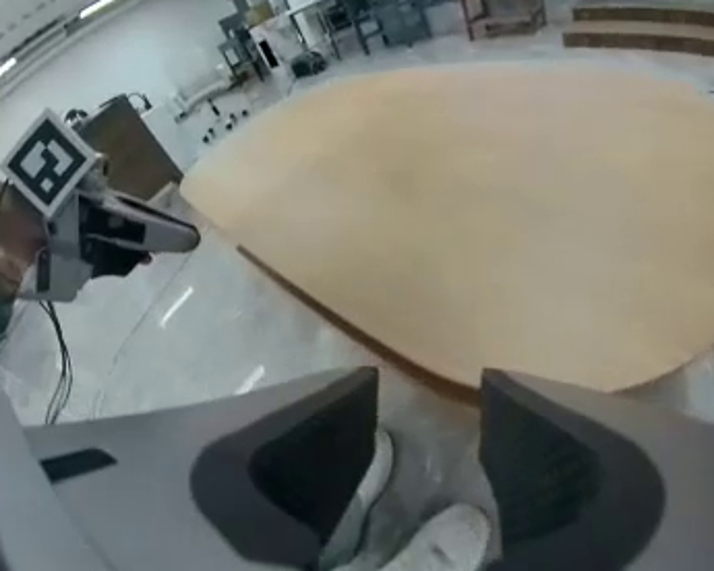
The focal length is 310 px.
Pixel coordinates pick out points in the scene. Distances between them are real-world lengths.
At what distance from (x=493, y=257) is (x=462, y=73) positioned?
418mm

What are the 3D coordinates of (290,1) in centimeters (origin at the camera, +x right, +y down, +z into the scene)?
(-106.7, -359.4, 309.8)

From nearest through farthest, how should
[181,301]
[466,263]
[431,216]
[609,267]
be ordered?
[609,267] → [466,263] → [431,216] → [181,301]

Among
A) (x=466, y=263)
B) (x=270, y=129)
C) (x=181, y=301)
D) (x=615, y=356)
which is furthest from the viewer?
(x=181, y=301)

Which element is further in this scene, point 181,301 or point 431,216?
point 181,301

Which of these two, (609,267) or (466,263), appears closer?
(609,267)

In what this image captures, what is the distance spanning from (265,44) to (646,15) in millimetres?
4407

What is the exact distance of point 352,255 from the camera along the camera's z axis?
0.27m

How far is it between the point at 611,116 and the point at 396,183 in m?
0.25

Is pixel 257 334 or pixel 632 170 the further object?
pixel 257 334

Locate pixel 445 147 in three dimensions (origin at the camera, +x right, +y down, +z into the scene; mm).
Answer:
(96, -151, 313)

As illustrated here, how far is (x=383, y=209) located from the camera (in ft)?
0.95

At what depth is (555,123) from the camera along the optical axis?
26.0cm

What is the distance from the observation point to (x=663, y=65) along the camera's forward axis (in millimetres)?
825

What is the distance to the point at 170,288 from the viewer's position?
132.4 centimetres

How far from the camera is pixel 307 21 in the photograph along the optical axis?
3.29 metres

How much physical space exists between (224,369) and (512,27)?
2827 mm

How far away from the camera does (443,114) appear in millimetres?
362

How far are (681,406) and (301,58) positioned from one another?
4.12 metres

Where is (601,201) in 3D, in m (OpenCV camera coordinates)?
(0.185, -0.058, 0.187)

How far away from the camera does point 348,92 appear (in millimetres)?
596

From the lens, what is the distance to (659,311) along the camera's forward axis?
5.14 inches

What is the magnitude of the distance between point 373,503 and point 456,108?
2.238 feet
